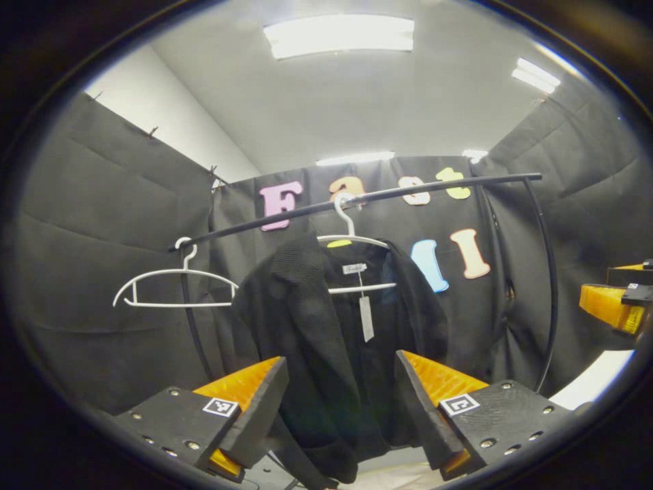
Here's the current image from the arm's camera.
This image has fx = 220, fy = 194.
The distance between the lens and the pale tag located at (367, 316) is 15.5 inches.
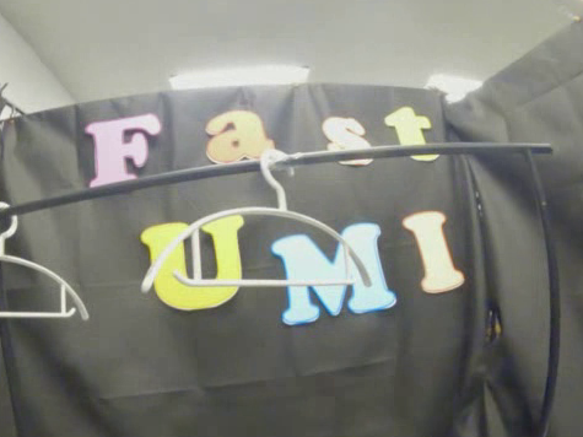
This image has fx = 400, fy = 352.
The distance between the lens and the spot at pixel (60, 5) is 83.1 inches.
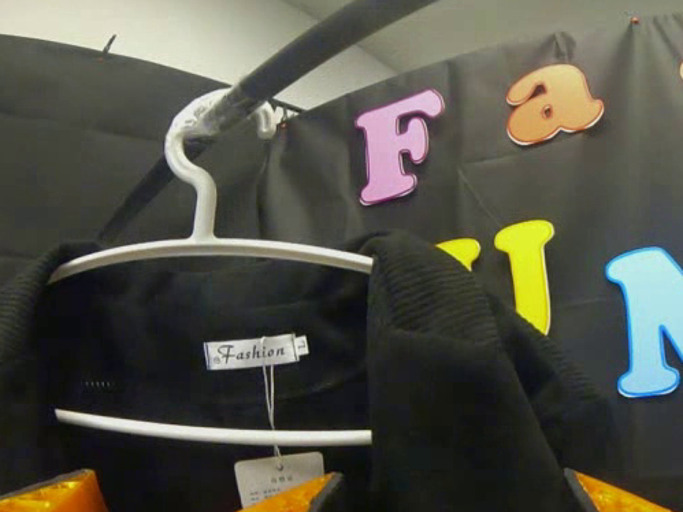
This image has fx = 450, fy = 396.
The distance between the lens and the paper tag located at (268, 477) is 7.7 inches.
